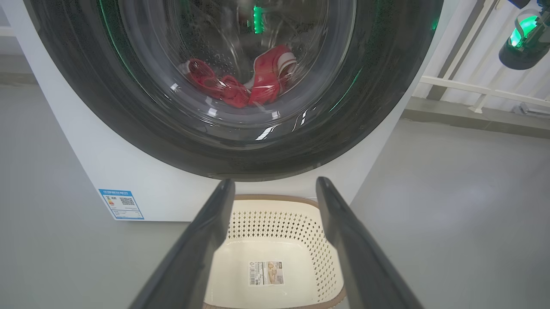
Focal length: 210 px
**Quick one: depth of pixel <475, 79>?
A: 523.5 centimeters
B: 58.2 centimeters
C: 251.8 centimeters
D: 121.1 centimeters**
D

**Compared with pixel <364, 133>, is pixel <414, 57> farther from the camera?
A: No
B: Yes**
A

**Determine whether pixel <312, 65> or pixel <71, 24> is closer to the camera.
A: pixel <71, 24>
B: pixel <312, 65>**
A

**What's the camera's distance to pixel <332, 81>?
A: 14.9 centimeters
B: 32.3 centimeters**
B

